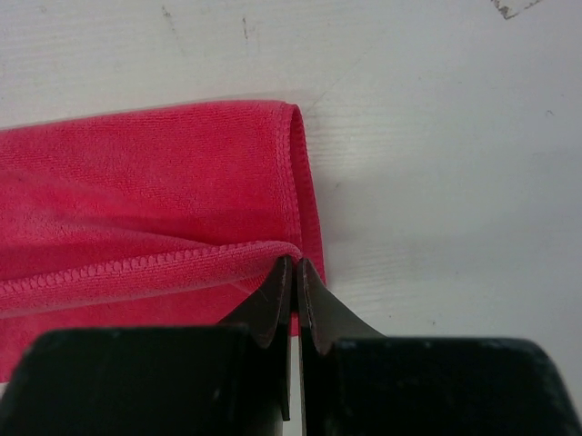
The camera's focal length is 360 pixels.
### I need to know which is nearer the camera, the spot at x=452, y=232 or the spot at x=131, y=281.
Of the spot at x=131, y=281 and the spot at x=452, y=232, the one nearer the lens is the spot at x=131, y=281.

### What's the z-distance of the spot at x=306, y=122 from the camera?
Looking through the camera, the spot at x=306, y=122 is about 194 millimetres away.

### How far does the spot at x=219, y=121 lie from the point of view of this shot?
From where the picture was taken, the spot at x=219, y=121 is about 179 millimetres away.

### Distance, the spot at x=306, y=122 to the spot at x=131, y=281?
Measured point to point, the spot at x=306, y=122 and the spot at x=131, y=281 are 119 millimetres apart.

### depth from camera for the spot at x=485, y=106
The spot at x=485, y=106 appears at a camera distance of 192 millimetres.

